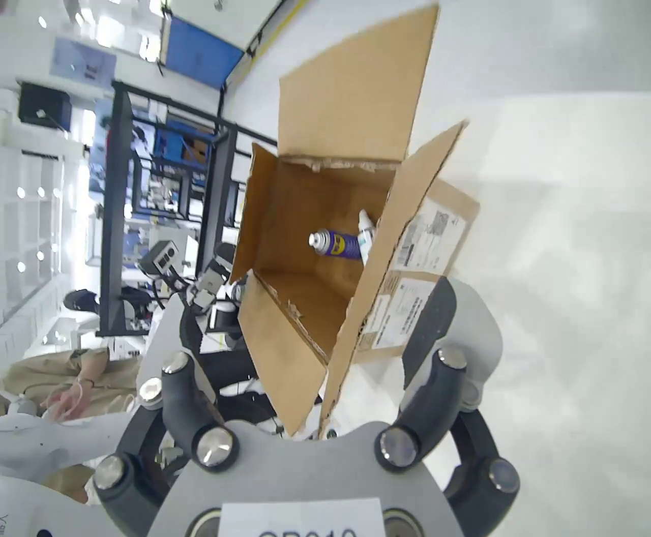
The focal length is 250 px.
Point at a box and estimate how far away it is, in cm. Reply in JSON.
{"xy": [313, 314], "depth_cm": 39.6}
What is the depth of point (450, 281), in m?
0.09
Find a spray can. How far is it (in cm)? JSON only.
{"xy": [326, 241], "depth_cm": 41.2}
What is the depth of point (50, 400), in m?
0.67
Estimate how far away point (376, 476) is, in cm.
5.5
